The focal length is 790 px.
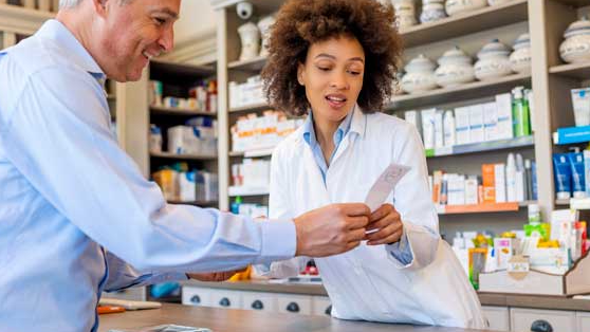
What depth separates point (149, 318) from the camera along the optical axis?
2166 millimetres

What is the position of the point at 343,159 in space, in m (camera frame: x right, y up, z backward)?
(0.14, 0.02, -2.31)

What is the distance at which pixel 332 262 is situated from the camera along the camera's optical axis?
222 centimetres

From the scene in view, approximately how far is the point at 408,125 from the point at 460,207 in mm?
1937

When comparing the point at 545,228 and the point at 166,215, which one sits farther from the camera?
the point at 545,228

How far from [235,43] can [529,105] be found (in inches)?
92.6

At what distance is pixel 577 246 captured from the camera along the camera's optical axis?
11.2 feet

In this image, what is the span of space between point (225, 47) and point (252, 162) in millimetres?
838

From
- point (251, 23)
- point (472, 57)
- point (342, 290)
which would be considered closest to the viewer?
point (342, 290)

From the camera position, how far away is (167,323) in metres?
2.07

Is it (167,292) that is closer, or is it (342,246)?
(342,246)

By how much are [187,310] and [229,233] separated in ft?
3.54

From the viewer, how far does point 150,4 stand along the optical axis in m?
1.57

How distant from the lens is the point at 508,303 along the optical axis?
3.32 m

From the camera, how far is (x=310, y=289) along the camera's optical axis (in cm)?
409

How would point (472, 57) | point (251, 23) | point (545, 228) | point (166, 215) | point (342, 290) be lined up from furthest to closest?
1. point (251, 23)
2. point (472, 57)
3. point (545, 228)
4. point (342, 290)
5. point (166, 215)

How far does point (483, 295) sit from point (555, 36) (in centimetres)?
132

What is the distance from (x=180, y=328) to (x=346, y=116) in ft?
2.83

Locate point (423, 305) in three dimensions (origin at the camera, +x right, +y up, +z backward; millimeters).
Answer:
(337, -365, -2096)

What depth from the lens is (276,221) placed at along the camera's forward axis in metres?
1.44

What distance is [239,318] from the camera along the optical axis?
6.91ft

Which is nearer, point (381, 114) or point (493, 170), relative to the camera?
point (381, 114)

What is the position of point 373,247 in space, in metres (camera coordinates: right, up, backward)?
(0.22, -0.22, -2.18)
